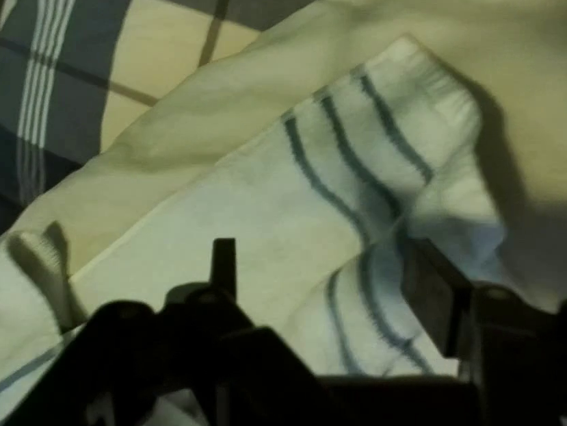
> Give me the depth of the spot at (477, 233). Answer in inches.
8.6 in
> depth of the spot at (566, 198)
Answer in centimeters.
23.0 cm
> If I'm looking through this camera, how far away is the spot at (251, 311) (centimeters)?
29.0 cm
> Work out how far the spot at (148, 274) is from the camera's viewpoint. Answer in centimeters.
34.6 cm
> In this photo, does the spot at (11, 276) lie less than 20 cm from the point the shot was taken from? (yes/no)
no
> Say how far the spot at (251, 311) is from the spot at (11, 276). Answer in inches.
10.5 in
